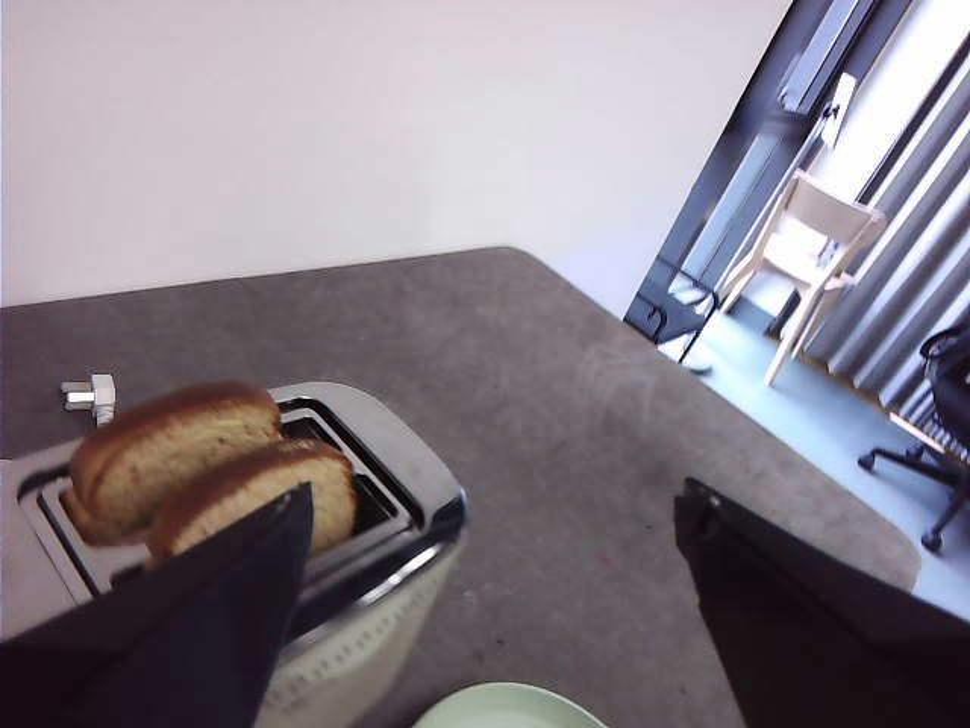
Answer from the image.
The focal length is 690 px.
Versus the toaster, is the bread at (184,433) further right or further left in the image?
Left
Does 50 cm of forward motion overshoot the mint-green plate at (490,704), in terms of where the gripper's fingertips end up? Reply YES or NO.
YES
To get the bread to the mint-green plate at (490,704), which way does it have to go in the frame: down or up?
Down
Relative to where the bread is, is the mint-green plate at (490,704) farther from the lens or closer to it?
Farther
Camera directions only: what left/right, up/down and forward/back move takes the mint-green plate at (490,704) to the toaster at (369,592)?
Left by 5.9 cm, up by 12.9 cm and back by 15.0 cm
